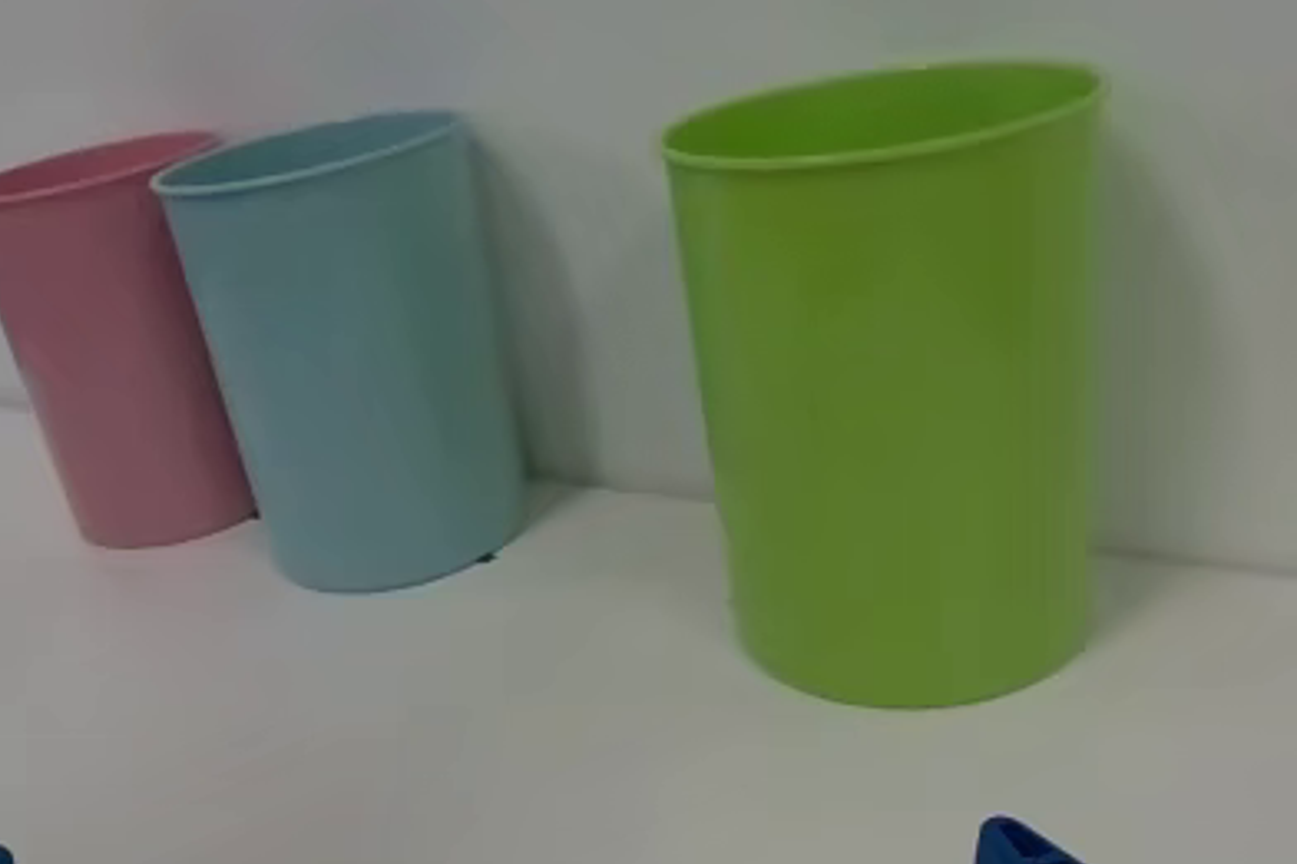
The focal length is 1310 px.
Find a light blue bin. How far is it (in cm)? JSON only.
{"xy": [352, 319], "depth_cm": 60.7}
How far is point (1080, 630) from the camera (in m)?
0.513
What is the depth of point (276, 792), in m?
0.542
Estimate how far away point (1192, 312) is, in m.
0.498
